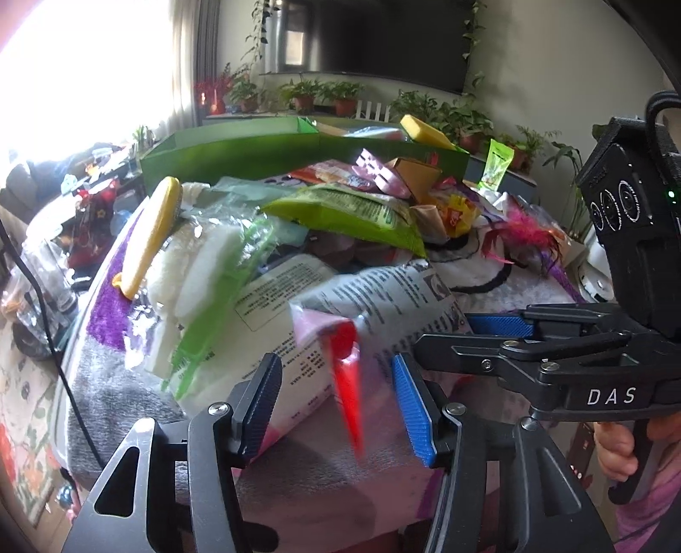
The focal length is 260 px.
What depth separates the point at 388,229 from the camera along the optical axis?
0.155m

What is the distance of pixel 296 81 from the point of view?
155.8cm

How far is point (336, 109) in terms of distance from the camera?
59.22 inches

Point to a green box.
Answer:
[238, 155]

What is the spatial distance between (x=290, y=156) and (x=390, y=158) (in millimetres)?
156

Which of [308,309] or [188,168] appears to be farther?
[188,168]

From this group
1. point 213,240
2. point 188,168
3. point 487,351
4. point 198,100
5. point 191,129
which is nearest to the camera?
point 487,351

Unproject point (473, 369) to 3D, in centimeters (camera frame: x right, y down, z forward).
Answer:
(5.4, 3.1, 9.2)

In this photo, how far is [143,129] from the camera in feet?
2.242

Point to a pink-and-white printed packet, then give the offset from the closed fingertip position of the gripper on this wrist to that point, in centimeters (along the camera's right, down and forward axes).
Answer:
(383, 297), offset (2.1, -3.1, -0.9)

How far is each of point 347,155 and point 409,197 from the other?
0.156 metres

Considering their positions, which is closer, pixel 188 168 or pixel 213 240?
pixel 213 240

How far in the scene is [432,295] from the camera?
128mm

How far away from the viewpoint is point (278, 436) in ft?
0.397

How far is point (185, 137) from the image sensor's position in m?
0.400

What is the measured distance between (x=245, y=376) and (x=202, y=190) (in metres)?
0.178

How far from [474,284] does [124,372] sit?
0.301 meters

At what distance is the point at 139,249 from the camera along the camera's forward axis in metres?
0.148

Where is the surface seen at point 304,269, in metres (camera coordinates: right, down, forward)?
(-0.023, -0.014, 0.174)
